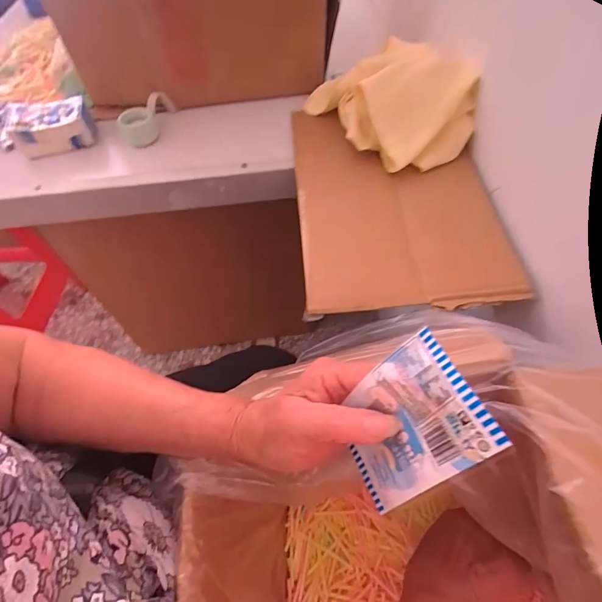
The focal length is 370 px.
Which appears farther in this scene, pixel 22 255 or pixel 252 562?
pixel 22 255

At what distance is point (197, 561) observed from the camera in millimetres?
270

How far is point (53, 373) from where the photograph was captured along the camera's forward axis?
277 millimetres

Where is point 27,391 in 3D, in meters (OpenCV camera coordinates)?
(-0.197, 0.065, 0.268)

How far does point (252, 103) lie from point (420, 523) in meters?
0.641

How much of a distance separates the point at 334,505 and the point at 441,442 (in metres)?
0.289

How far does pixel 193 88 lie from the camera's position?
58.1 centimetres

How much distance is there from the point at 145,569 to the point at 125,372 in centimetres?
13.4

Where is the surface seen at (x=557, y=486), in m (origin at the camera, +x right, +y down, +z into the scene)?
(0.144, 0.104, 0.208)

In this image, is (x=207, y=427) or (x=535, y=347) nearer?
(x=207, y=427)

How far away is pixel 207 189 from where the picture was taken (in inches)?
20.90

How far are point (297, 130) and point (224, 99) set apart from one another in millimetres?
145

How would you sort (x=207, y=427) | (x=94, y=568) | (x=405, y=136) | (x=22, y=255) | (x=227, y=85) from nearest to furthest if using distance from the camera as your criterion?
(x=94, y=568) → (x=207, y=427) → (x=405, y=136) → (x=227, y=85) → (x=22, y=255)

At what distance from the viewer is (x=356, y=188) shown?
0.481 m

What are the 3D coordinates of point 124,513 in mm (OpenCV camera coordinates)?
(-127, 153, 267)

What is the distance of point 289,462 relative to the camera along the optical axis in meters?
0.246

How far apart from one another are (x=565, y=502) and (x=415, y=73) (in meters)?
0.479

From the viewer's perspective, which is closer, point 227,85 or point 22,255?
point 227,85

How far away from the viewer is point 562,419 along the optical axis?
22.5 centimetres

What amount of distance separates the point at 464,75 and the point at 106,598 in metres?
0.596

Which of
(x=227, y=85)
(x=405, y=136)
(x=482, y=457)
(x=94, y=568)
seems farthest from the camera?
(x=227, y=85)

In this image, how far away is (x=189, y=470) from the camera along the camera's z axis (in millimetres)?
298

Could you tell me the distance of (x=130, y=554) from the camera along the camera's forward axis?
242mm
